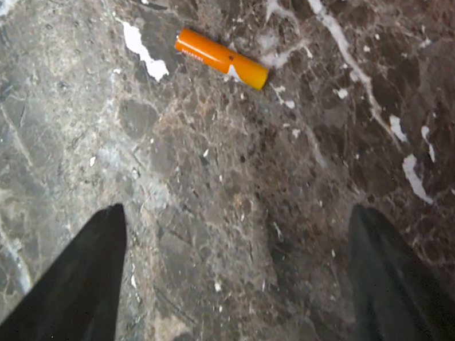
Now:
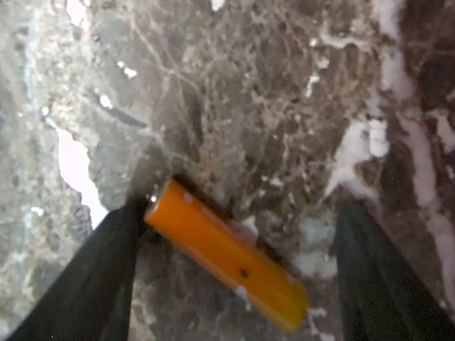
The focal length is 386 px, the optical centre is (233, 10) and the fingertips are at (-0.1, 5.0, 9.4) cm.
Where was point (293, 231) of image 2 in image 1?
[255, 45]
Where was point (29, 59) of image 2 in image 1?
out of view
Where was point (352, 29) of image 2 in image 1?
out of view
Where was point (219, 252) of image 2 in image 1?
[214, 51]
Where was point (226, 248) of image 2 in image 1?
[218, 50]
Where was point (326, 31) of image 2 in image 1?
out of view
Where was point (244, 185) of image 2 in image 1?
[224, 26]
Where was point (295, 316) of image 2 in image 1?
[263, 78]
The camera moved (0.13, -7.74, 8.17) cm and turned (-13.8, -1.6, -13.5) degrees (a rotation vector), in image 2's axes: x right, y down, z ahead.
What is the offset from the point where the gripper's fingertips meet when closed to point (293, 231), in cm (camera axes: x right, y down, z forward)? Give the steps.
In image 1: (255, 45)
Lens distortion: small
Corrected for the turn = (255, 45) rotated by (13.8, 1.6, 13.5) degrees = (268, -42)
Disparity in y = -42 - 231 = -273 px
Pixels from centre = -42 - 10 = -52 px
Depth = (focal length * move down - pixels from centre * move ahead) / disparity = (386 * (-7.74) - (-52) * 8.17) / (-273) = (-2987.64 - (-424.84)) / (-273) = -2562.8 / (-273) = 9.4 cm
Right of the camera: about 1.5 cm
Down from the camera: about 5.0 cm
Offset = (right, down, depth) - fingertips = (1.5, 5.0, 9.4) - (-0.1, 5.0, 9.4) = (1.6, 0.0, 0.0) cm
Between the fingers? yes
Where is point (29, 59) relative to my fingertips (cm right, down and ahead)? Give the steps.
In image 1: out of view, so can't triangulate
Depth by eye: about 9.4 cm
Right of the camera = (x - centre x) * depth / focal length = (29 - 233) * 9.4 / 386 = -5.0 cm
Down from the camera = (y - centre y) * depth / focal length = (59 - 10) * 9.4 / 386 = 1.2 cm
Offset = (right, down, depth) - fingertips = (-5.0, 1.2, 9.4) - (-0.1, 5.0, 9.4) = (-4.9, -3.8, 0.0) cm
Between the fingers? no
